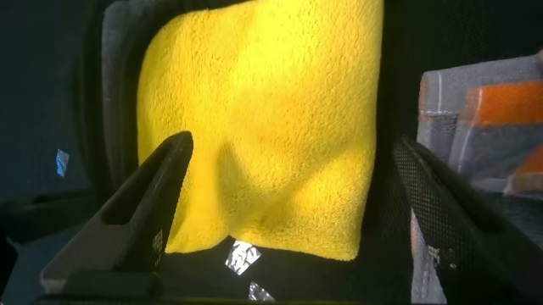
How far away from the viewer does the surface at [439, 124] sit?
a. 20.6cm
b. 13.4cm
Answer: b
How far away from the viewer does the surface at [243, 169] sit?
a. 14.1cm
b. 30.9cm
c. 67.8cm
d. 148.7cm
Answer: a
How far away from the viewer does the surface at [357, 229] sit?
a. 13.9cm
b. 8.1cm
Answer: a
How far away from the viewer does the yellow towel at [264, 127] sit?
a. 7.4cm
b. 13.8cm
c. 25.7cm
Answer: b
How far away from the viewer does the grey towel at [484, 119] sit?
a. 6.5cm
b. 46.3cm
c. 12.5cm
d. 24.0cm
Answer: c
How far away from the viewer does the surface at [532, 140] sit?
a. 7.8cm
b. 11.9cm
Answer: b
